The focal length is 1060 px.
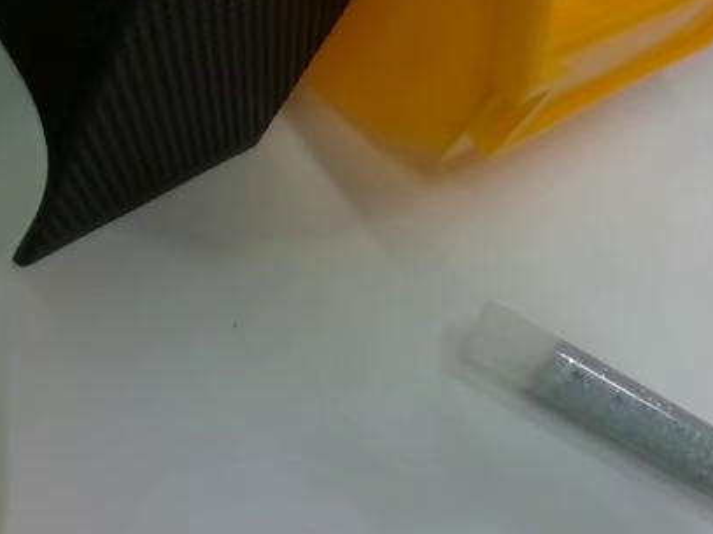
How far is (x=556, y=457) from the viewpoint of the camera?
250mm

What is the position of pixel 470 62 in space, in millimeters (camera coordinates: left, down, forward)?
(-23, -42, 224)

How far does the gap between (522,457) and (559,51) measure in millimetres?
90

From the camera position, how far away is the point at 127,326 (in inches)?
8.50

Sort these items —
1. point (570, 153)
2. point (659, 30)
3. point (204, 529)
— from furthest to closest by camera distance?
point (570, 153), point (659, 30), point (204, 529)

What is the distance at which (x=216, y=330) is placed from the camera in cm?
22.5

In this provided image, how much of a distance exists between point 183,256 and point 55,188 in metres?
0.047

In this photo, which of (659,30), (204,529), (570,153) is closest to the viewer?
(204,529)

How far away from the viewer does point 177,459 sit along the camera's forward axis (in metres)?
0.206

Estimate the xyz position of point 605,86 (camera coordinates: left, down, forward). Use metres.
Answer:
(-0.062, -0.046, 0.276)

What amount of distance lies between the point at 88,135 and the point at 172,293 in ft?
0.177

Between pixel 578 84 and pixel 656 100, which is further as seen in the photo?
pixel 656 100

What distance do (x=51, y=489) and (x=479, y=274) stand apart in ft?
0.399

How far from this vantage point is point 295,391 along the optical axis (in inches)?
8.91

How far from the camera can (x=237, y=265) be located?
236 mm

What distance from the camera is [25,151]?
0.525 feet

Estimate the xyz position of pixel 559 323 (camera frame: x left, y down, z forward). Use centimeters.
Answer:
(-5.1, 1.4, 27.2)

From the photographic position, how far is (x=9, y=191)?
15.5 centimetres

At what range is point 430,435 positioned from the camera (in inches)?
9.32

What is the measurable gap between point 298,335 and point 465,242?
0.194ft

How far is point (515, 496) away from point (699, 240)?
0.375ft

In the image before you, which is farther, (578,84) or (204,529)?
(578,84)

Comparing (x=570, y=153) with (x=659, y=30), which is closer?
(x=659, y=30)
